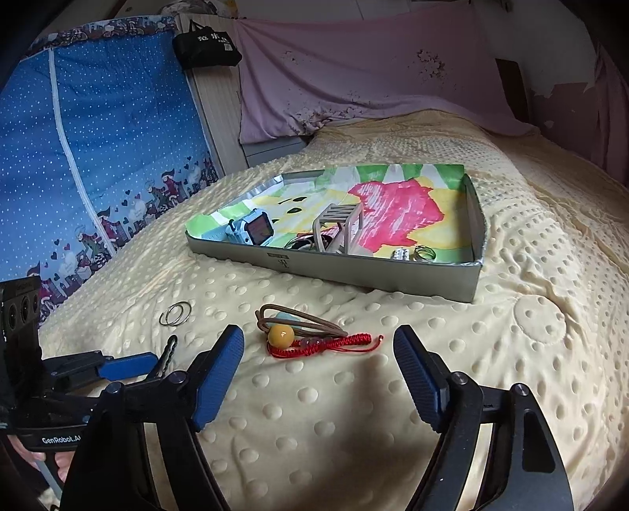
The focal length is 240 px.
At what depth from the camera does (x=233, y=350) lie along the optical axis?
0.337ft

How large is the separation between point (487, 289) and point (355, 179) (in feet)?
0.965

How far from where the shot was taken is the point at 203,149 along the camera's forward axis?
3.519ft

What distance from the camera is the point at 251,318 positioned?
0.188 metres

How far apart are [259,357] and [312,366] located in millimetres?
40

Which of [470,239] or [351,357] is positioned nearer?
[351,357]

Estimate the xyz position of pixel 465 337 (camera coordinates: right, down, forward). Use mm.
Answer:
(93, 45, 124)

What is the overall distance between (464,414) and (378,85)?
1.587 m

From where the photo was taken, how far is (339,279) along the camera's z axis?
198 millimetres

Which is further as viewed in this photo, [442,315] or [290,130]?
[290,130]

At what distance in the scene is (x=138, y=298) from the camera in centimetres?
24.1

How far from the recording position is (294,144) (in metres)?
1.289

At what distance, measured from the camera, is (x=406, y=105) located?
958 mm

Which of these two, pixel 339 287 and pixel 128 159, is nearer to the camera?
pixel 339 287

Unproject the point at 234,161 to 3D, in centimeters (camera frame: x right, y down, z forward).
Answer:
(-52.0, -66.1, 138.4)

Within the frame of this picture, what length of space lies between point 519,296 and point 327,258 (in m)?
0.159

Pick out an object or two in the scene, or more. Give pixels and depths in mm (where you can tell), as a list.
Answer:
- amber bead [281,335]: 154 mm
- blue dotted cover [98,157]
- shallow grey tray [334,271]: 194 mm
- pink cloth [354,78]: 1151 mm
- blue watch [255,228]: 266 mm

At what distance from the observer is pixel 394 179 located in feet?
1.154
